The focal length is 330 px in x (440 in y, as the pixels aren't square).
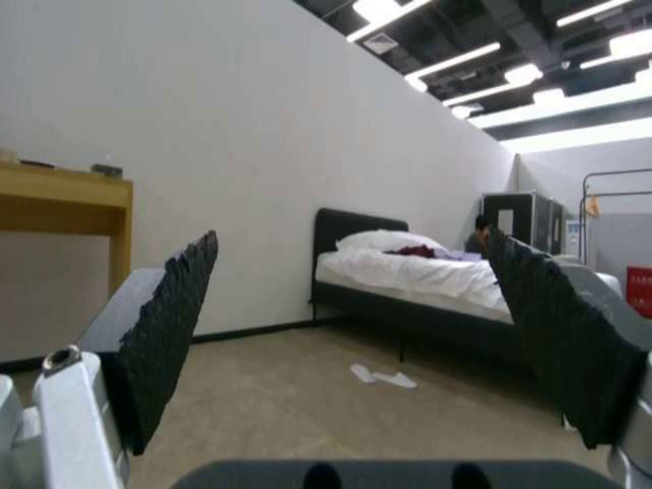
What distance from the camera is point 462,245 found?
4774 mm

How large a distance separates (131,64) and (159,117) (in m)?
0.264

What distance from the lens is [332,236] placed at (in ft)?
9.914

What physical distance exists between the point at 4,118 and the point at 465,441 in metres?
2.419

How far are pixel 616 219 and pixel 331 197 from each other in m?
4.577

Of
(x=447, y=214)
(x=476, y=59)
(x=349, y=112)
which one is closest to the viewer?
(x=349, y=112)

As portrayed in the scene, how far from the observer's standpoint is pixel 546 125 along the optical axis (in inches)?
267.10

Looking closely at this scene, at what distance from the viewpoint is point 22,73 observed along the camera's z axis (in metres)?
1.650

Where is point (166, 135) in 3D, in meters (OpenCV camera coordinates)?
(-1.036, -0.523, 2.108)

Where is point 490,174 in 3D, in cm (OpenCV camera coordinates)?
(269.1, -86.4, 543.0)

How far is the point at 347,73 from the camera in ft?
10.500

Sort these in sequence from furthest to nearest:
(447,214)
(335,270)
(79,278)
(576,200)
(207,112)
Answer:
(576,200)
(447,214)
(335,270)
(207,112)
(79,278)

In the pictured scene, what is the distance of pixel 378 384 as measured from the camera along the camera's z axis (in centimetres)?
182.1

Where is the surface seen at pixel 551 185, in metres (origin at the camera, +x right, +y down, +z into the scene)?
(3.885, -0.761, 5.666)

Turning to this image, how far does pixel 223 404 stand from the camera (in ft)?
4.946

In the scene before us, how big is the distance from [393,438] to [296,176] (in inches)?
73.51

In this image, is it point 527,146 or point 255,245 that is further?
point 527,146

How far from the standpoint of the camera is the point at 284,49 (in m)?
2.714

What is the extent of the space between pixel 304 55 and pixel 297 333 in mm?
1782

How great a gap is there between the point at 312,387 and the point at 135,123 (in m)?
1.582

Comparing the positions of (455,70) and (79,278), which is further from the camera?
(455,70)

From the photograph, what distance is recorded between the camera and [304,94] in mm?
2854

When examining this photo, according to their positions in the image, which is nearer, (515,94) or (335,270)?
(335,270)
